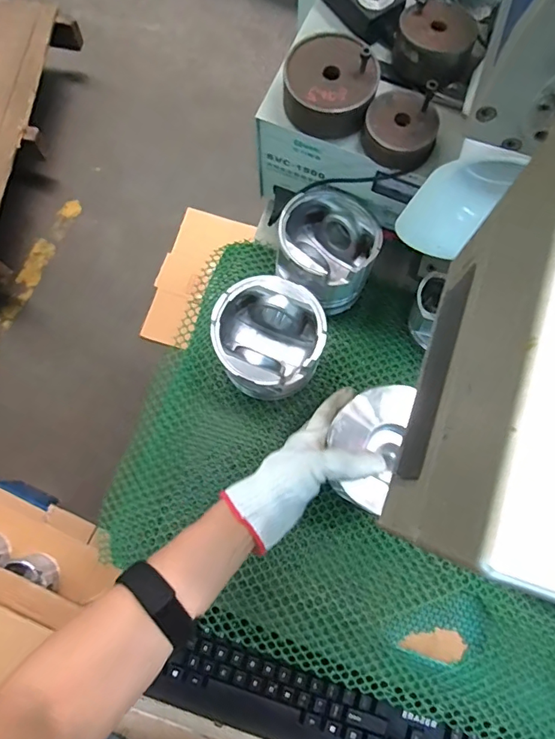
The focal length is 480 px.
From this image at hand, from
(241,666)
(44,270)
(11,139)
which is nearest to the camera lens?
(241,666)

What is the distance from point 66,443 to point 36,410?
0.130m

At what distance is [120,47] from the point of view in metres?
1.607

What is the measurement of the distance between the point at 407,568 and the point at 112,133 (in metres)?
1.546

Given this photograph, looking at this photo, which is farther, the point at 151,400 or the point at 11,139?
the point at 11,139

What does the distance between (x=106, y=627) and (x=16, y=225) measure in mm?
1375

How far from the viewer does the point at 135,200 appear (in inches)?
58.50

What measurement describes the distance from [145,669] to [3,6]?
1.783m

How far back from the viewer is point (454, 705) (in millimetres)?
482

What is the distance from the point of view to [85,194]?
1.463 metres

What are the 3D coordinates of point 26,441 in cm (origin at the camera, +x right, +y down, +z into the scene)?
(-71.6, 20.6, 135.4)

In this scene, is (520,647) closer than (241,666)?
Yes

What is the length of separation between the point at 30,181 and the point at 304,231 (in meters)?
1.140

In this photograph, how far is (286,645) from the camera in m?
0.490

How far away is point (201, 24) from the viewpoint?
163.2 centimetres

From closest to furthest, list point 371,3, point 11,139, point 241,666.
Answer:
point 371,3 < point 241,666 < point 11,139

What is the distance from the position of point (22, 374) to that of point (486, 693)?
1.337 metres

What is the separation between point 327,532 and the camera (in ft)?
1.670

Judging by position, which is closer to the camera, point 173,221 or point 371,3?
point 371,3

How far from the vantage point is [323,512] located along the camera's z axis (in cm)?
51.0

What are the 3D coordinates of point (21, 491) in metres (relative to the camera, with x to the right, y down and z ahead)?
(-0.606, 0.290, 1.125)

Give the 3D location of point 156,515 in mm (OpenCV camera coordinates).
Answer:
(-131, 158, 514)

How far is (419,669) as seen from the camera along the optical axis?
485 mm
